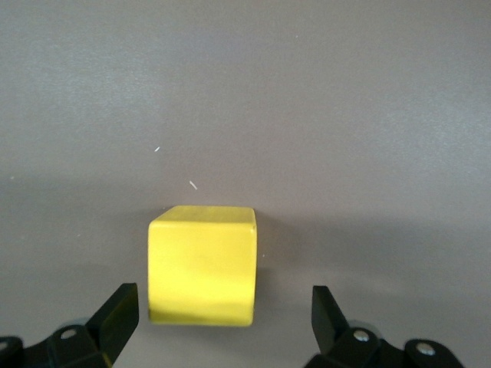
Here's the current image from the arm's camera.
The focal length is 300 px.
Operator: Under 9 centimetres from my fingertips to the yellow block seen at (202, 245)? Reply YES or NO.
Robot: YES
